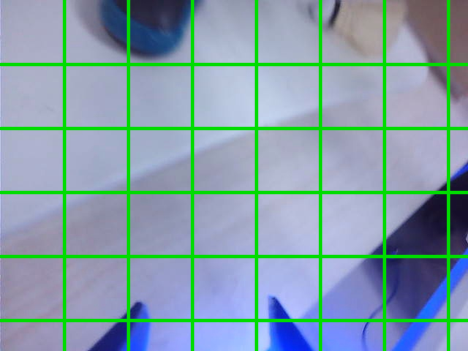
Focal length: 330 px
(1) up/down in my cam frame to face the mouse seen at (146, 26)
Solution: Up
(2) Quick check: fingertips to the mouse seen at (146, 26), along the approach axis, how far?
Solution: Approx. 16.3 centimetres
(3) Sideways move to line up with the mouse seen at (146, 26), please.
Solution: Left by 5.1 centimetres
